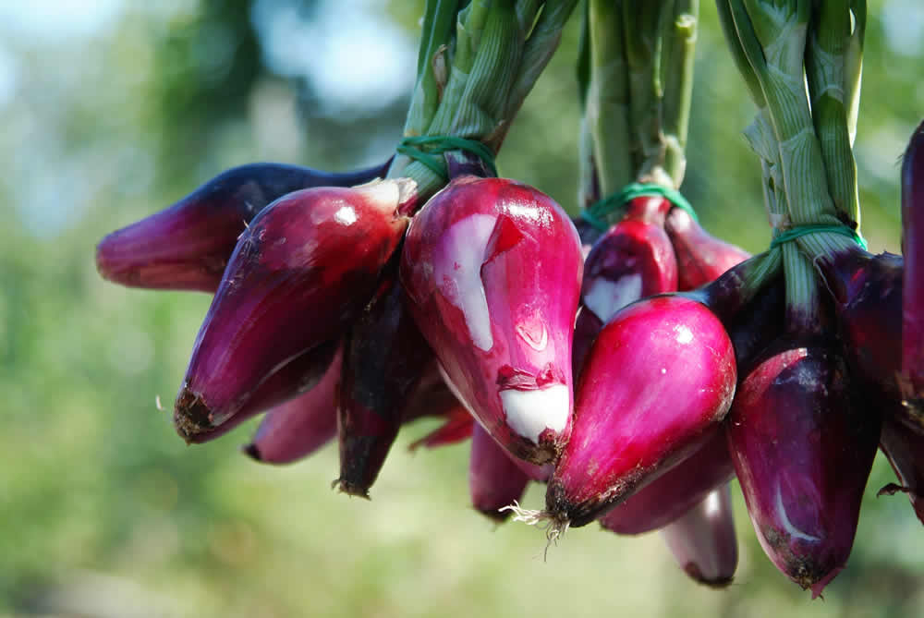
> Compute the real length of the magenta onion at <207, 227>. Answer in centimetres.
9.5
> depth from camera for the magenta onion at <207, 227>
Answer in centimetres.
39.8
